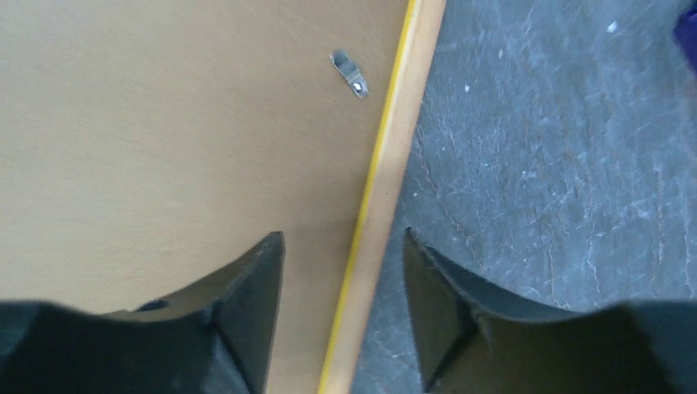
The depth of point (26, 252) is 15.1 centimetres.
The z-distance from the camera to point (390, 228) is 19.3 centimetres.
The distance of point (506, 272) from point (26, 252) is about 25.5 centimetres.
